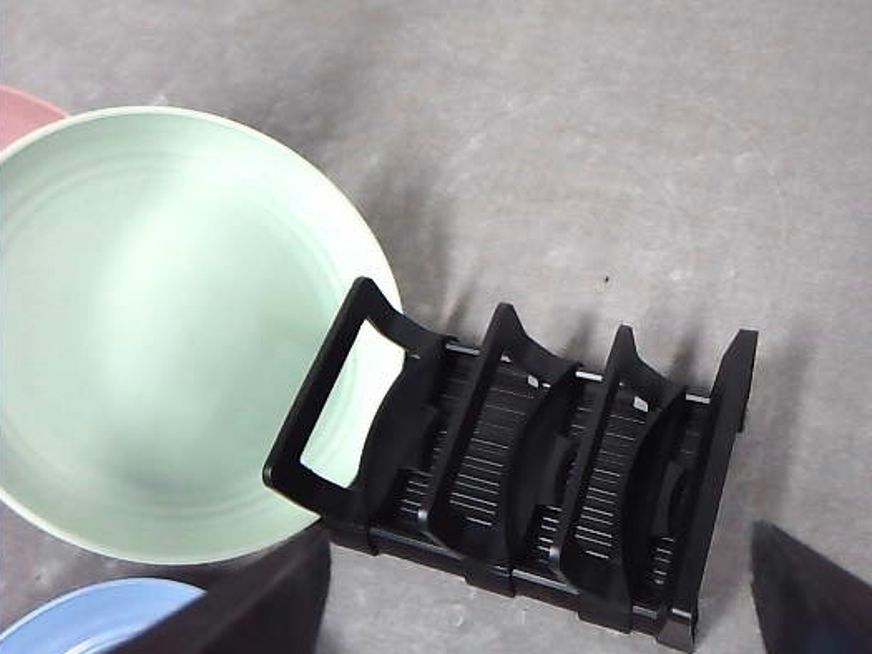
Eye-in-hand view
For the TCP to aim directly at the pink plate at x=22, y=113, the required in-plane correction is 26.5 cm left and 5.6 cm up.
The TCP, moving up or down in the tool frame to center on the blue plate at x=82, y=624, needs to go 17.7 cm down.
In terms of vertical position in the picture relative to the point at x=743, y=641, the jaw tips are further up.
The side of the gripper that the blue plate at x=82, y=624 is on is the left.
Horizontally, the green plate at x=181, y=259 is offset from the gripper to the left.
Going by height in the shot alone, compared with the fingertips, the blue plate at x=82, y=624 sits lower.
